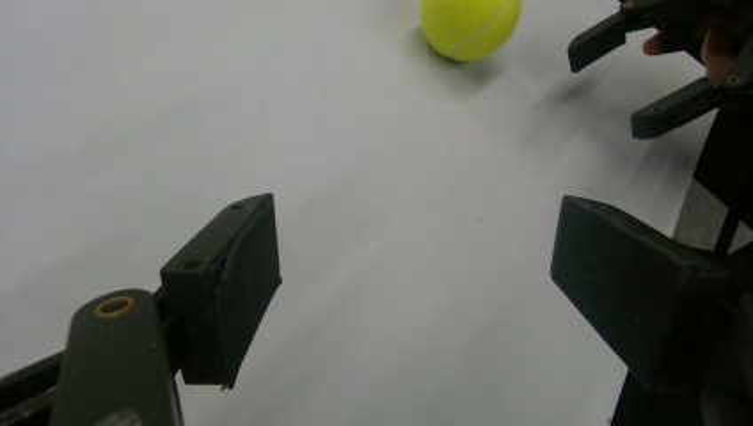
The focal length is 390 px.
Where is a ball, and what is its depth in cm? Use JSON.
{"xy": [471, 27], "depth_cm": 24.0}
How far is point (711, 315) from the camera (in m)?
0.067
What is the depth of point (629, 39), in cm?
37.5
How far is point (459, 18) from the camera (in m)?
0.240
